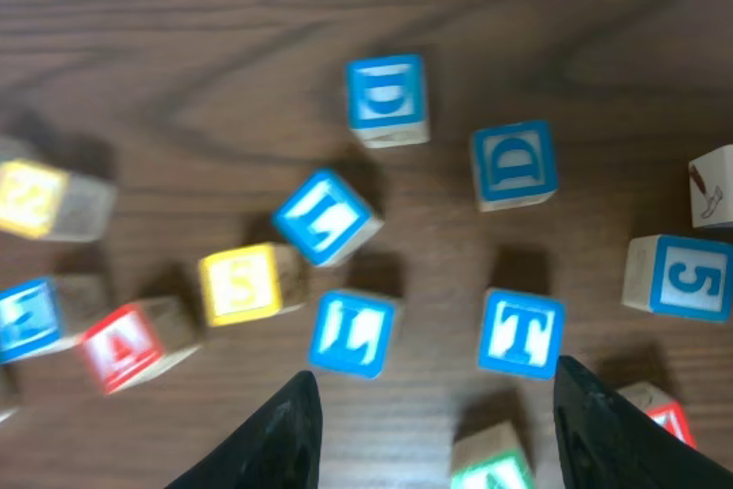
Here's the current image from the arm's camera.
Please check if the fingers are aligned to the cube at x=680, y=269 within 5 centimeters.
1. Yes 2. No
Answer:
2. No
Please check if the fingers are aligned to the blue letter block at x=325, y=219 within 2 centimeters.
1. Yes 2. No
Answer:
2. No
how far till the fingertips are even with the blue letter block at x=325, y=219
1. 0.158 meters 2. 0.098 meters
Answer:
2. 0.098 meters
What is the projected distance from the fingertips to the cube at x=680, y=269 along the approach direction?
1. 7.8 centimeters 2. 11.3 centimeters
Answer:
1. 7.8 centimeters
